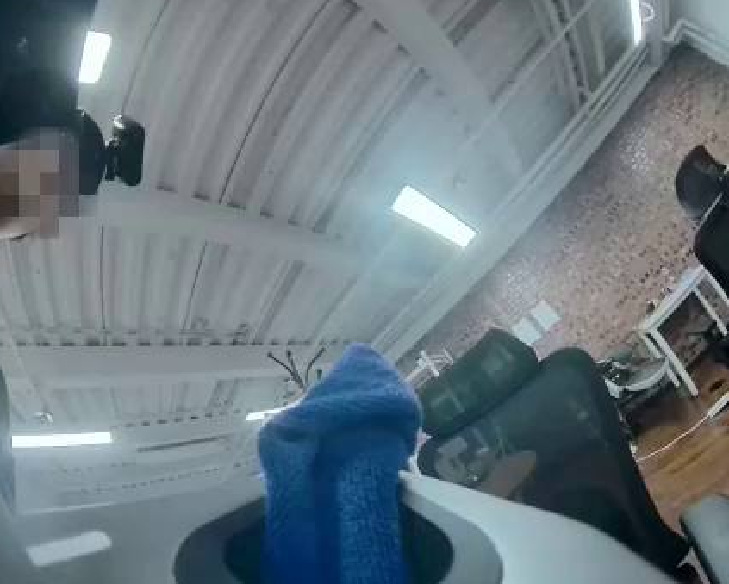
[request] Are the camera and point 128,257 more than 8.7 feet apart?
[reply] nope
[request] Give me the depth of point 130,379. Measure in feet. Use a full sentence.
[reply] Point 130,379 appears at a camera distance of 6.0 feet.
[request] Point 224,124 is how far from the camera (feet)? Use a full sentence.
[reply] As far as I can tell, point 224,124 is 4.5 feet from the camera.
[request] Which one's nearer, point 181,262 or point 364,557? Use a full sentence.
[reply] Point 181,262 and point 364,557 differ in depth, and the closer of them is point 364,557.
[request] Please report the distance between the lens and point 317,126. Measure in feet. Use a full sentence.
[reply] Point 317,126 is at a depth of 5.6 feet.
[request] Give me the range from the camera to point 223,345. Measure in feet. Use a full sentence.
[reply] As far as I can tell, point 223,345 is 8.8 feet from the camera.
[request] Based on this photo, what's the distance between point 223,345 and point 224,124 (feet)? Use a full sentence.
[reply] The straight-line distance between point 223,345 and point 224,124 is 7.3 feet.
